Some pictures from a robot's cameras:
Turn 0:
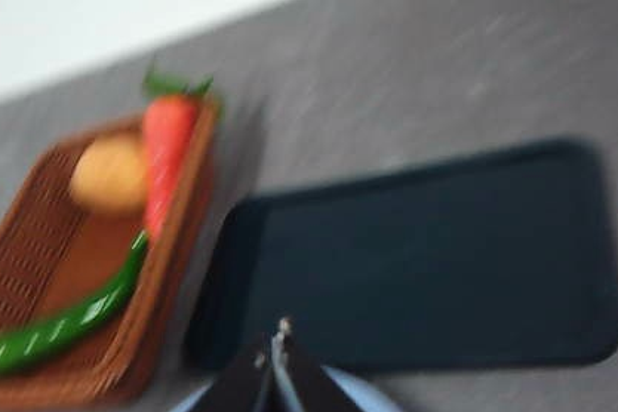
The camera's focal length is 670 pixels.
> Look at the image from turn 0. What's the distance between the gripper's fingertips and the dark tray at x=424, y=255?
From the fingertips, the distance to the dark tray at x=424, y=255 comes to 11.8 inches.
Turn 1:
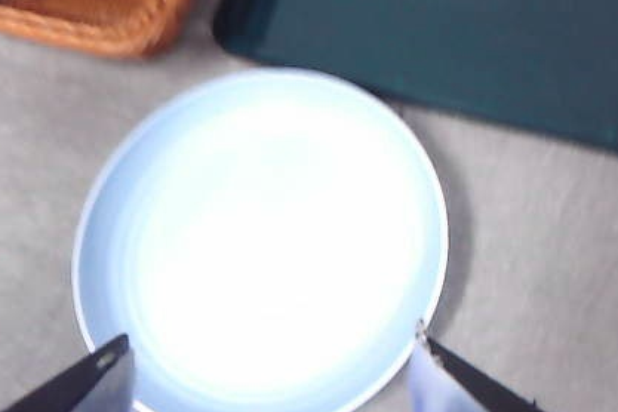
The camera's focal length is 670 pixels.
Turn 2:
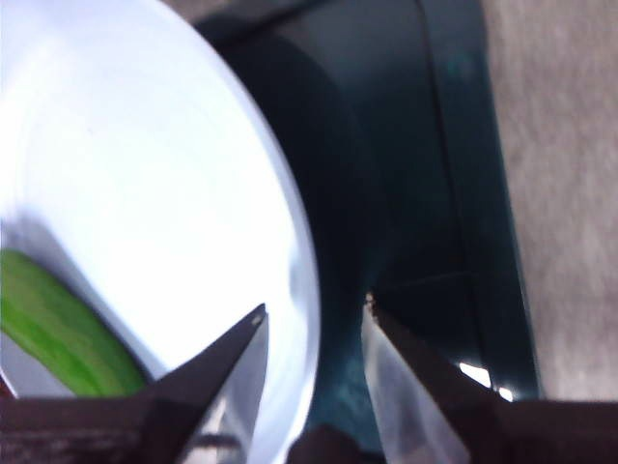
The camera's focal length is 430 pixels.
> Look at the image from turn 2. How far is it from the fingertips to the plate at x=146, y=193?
The separation between the fingertips and the plate at x=146, y=193 measures 3.5 inches.
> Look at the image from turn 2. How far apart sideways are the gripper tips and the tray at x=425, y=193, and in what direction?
For the fingers to line up with the tray at x=425, y=193, the hand should shift 1.2 inches right.
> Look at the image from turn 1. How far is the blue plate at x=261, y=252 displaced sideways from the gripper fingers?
For the fingers to line up with the blue plate at x=261, y=252, the hand should shift 0.2 inches left.
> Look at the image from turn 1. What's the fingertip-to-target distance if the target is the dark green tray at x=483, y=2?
Distance from the claw tips to the dark green tray at x=483, y=2 is estimated at 12.2 inches.
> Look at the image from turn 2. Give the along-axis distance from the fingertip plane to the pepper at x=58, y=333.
Only counting the approach direction, the pepper at x=58, y=333 is forward of the fingertip plane by 1.7 inches.
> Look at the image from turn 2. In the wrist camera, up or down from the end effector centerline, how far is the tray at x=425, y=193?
The vertical component of the tray at x=425, y=193's offset from the gripper axis, in the wrist image, is 1.5 inches up.
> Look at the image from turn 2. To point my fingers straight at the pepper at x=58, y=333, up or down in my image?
In the gripper's camera frame, the direction toward the pepper at x=58, y=333 is down.
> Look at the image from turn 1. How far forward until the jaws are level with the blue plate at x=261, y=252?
The remaining forward travel before the fingers are even with the blue plate at x=261, y=252 is 8.6 inches.
